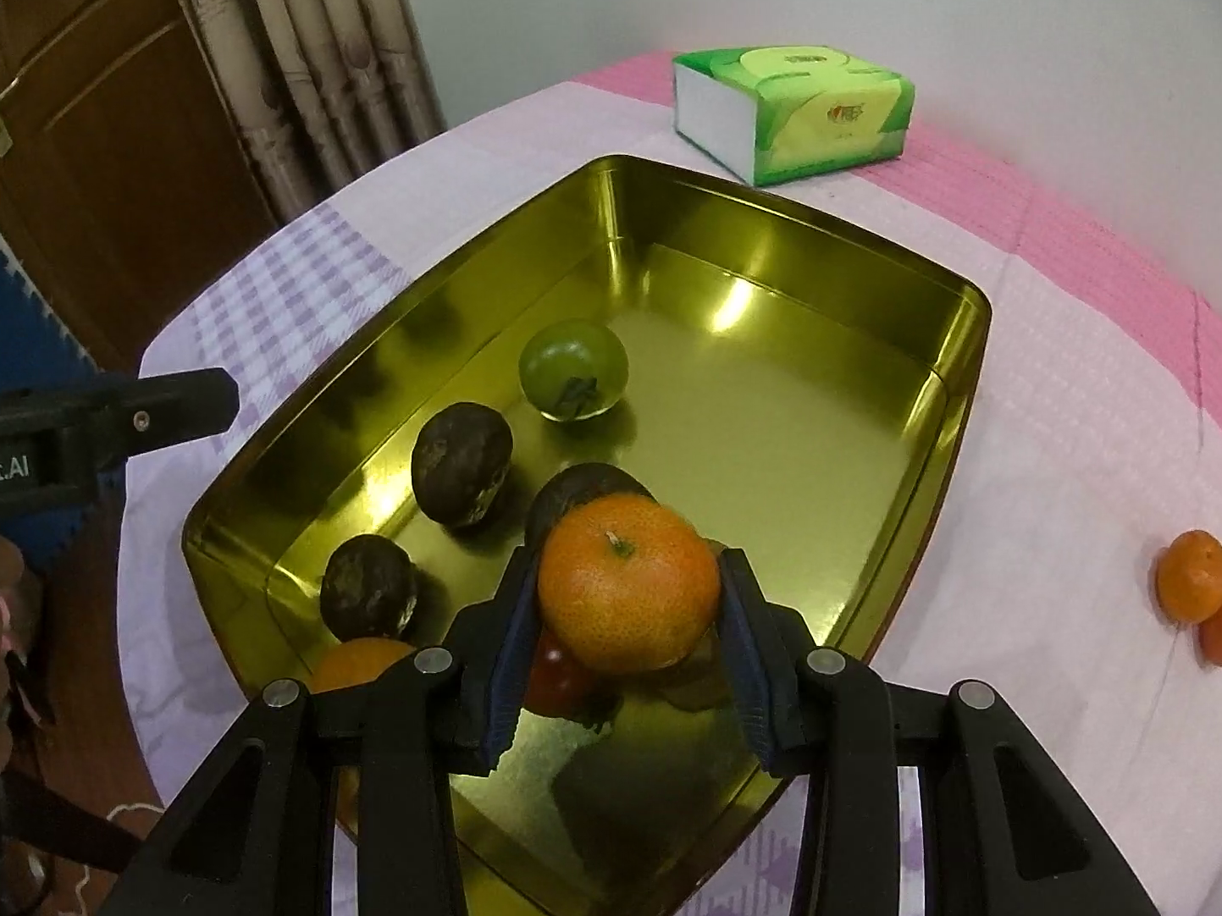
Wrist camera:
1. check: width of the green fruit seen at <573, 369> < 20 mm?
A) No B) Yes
A
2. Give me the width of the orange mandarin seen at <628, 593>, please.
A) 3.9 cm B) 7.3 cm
A
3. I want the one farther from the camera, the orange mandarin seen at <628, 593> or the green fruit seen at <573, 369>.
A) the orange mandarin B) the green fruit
B
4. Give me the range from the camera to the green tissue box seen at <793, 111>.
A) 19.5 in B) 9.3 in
B
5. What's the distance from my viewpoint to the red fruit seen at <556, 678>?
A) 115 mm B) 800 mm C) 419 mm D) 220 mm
A
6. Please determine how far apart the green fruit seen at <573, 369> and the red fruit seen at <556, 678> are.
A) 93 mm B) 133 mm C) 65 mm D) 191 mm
A
